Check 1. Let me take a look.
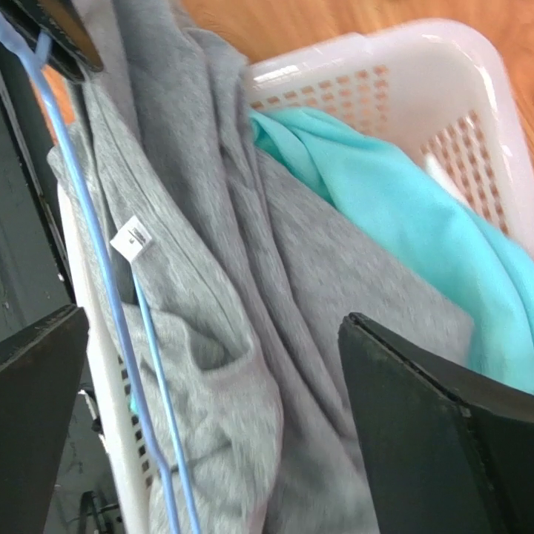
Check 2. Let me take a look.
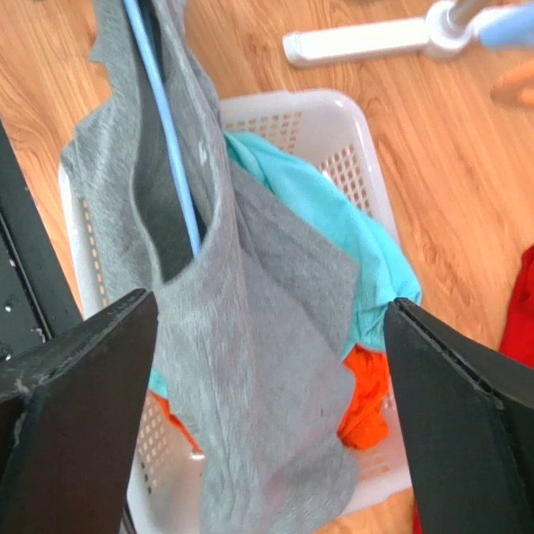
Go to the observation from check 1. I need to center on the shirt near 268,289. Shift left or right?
right
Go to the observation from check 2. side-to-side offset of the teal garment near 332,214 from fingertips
right 5.0 cm
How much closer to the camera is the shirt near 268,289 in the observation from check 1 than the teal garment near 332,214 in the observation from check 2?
20.4 cm
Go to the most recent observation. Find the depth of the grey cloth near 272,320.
~37.6 cm
